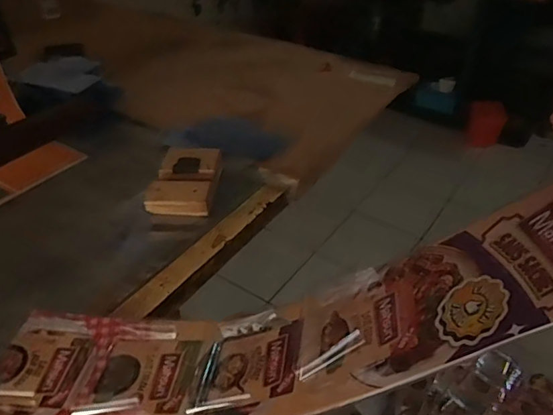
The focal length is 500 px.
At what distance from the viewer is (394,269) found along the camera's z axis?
0.425 metres

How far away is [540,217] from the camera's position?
0.353m

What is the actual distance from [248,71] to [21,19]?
0.527 meters

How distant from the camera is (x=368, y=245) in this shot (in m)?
2.067

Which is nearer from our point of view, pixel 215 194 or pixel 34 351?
pixel 34 351

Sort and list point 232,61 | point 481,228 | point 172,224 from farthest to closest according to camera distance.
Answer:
point 232,61 > point 172,224 > point 481,228

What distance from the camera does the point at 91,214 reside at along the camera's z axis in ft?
2.293

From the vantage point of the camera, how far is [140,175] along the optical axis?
760 millimetres

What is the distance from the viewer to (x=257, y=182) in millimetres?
733

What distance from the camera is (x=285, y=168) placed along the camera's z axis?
0.762 metres

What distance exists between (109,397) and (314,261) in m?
1.528

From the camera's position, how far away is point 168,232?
2.200 feet

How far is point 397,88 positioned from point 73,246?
2.212 ft

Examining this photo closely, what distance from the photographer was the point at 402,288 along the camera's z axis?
0.402 metres

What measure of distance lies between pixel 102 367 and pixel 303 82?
72.1 cm

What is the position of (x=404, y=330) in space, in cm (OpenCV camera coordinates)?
(9.4, 8.9, 36.8)

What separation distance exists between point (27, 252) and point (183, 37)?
0.771 meters

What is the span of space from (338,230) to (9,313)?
1.570 meters

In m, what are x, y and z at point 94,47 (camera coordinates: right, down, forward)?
(-0.428, -0.377, 1.191)

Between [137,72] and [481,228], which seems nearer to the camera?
[481,228]

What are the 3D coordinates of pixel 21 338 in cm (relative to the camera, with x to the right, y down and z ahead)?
(-25.4, 13.0, 52.2)

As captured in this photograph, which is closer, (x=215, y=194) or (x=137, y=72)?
(x=215, y=194)

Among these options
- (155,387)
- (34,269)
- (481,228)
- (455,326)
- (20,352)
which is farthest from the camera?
(34,269)
